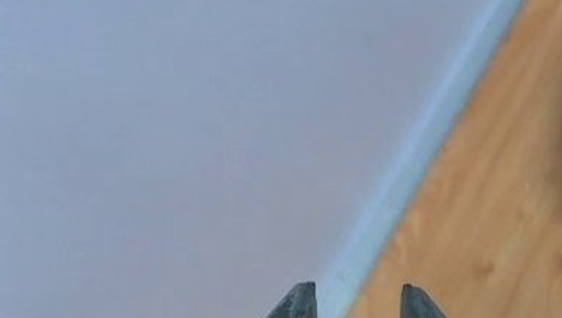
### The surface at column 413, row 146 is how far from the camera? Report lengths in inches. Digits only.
23.5

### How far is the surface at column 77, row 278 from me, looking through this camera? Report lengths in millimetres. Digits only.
355

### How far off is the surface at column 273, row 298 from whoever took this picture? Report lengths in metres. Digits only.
0.497

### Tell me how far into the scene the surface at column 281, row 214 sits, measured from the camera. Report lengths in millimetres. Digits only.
477

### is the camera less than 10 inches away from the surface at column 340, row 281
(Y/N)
N

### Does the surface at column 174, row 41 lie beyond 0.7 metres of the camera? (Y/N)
N

